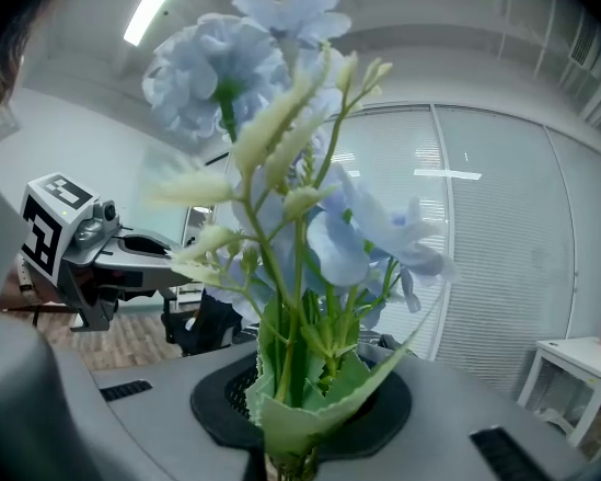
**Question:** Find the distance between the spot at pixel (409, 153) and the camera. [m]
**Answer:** 0.922 metres

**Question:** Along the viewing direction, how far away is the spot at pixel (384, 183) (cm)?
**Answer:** 97.5 centimetres

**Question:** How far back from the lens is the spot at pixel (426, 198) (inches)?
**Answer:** 33.0 inches

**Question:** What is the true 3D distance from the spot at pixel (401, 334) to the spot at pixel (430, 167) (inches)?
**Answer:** 41.2 inches

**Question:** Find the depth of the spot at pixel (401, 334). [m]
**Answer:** 0.774 metres

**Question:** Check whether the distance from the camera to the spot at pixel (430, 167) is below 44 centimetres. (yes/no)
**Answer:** no

